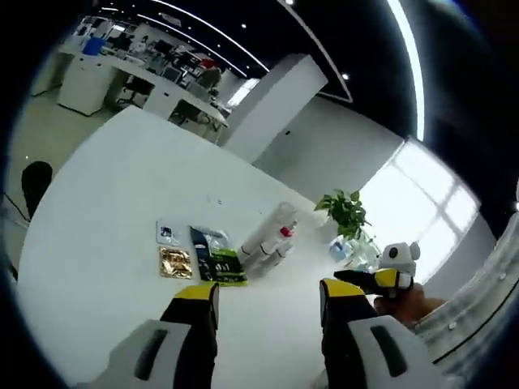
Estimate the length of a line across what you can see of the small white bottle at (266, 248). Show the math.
True size ≈ 14.0 cm
Edges: (243, 269), (289, 229)
Size in the image = sqrt((289 - 243)^2 + (269 - 229)^2) = 61 px
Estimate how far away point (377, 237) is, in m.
2.003
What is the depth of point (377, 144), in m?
2.239
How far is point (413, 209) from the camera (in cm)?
172.3
